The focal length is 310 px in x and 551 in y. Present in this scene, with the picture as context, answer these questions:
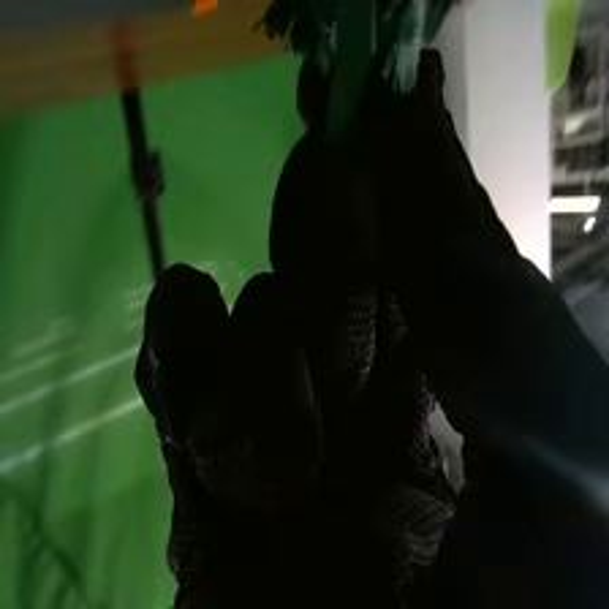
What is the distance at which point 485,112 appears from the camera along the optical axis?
229.2cm

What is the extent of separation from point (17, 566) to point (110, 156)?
918 mm

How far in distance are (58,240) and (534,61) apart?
271.7cm

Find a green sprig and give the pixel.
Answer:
(357, 47)

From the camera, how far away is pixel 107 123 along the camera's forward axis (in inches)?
44.24

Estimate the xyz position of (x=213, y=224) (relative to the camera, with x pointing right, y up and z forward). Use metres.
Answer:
(-0.367, 0.171, 1.196)

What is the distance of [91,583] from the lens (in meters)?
1.22

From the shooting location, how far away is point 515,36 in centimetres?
206.0

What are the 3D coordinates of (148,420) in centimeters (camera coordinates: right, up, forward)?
(-65.3, -27.1, 125.2)

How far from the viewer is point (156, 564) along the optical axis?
4.273 feet

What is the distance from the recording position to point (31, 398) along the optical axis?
1103mm

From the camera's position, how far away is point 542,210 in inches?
89.72

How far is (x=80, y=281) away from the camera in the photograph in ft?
3.72

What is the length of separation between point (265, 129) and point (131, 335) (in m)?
0.70

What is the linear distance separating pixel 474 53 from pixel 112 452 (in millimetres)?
2609
